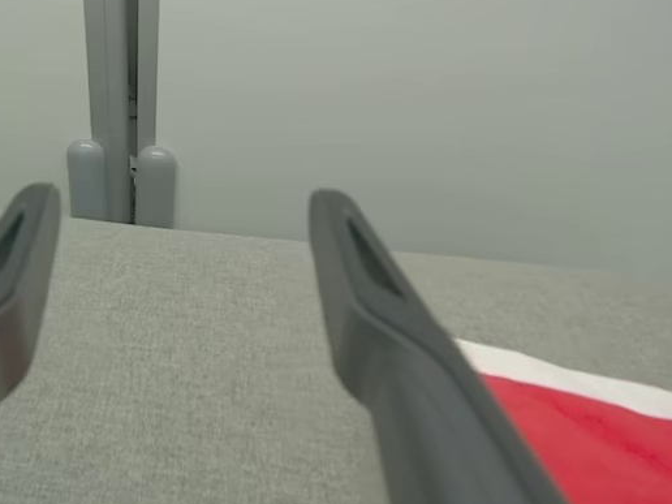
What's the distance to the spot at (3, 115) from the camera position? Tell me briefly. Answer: Maybe 553 mm.
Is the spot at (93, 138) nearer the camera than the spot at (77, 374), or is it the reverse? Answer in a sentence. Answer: The closer one is the spot at (77, 374).
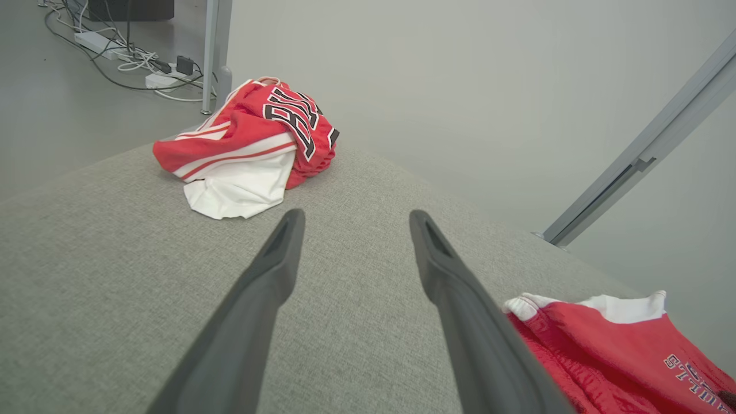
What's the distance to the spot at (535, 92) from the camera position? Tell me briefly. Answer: Maybe 577 mm.
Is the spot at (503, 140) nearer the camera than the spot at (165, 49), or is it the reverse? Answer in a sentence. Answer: The closer one is the spot at (503, 140).
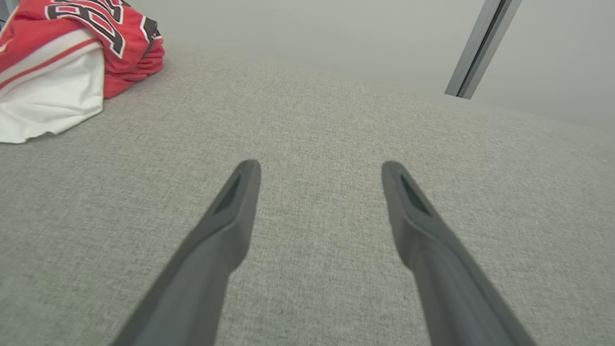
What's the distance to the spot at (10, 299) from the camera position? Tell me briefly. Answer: Maybe 160 mm.
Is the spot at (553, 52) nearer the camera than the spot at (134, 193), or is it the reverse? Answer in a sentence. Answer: The closer one is the spot at (134, 193).
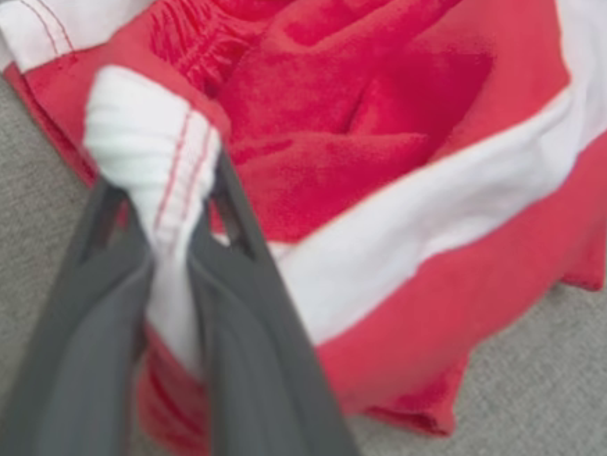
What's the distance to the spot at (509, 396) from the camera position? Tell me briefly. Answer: Maybe 190 mm.
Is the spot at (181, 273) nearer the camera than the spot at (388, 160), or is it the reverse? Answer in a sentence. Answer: The closer one is the spot at (181, 273).
